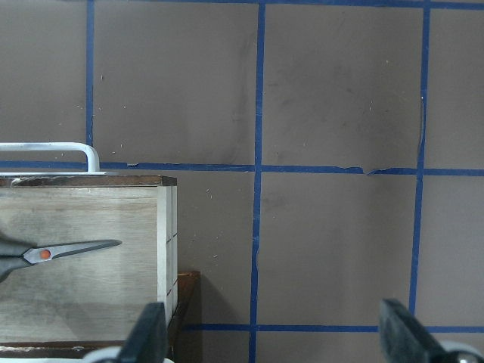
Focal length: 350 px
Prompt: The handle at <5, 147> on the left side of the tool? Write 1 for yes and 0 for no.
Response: 1

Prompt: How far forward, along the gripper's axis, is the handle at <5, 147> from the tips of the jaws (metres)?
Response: about 0.205 m

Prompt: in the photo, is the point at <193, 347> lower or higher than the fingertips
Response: lower

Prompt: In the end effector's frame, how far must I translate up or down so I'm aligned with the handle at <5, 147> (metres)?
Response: up: 0.073 m

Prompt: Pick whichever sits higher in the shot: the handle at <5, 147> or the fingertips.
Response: the handle at <5, 147>

